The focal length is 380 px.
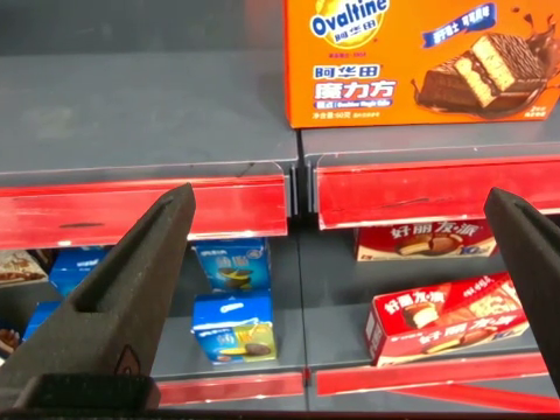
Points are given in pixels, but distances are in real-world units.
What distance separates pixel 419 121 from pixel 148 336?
212mm

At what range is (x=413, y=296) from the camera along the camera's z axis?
48.4cm

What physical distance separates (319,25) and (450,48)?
0.08 metres

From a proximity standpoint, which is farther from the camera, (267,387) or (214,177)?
(267,387)

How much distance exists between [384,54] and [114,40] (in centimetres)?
25.0

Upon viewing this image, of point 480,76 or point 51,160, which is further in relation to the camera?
point 51,160

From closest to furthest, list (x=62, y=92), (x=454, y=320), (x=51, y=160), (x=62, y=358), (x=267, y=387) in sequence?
(x=62, y=358)
(x=51, y=160)
(x=62, y=92)
(x=454, y=320)
(x=267, y=387)

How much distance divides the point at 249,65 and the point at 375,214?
158 mm

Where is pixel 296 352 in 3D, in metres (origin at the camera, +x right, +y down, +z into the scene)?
(0.027, 0.217, 0.577)

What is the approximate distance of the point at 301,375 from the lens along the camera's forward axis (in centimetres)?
57.1

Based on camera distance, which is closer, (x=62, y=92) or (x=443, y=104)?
(x=443, y=104)

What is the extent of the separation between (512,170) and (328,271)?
1.468 feet

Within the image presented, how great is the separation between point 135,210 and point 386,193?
0.16 m

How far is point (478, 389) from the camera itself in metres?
0.57

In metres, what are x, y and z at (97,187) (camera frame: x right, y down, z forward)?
(-0.109, -0.014, 0.240)

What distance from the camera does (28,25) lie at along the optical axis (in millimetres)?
368

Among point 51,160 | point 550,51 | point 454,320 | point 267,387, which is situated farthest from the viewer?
point 267,387

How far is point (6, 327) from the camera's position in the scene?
1.851ft

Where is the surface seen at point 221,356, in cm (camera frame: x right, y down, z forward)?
(-8.1, 20.6, 54.3)

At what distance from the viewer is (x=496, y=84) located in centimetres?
22.0

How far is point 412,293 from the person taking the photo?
0.49 m

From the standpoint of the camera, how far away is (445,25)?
0.20 m

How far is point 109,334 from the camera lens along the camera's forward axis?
75mm
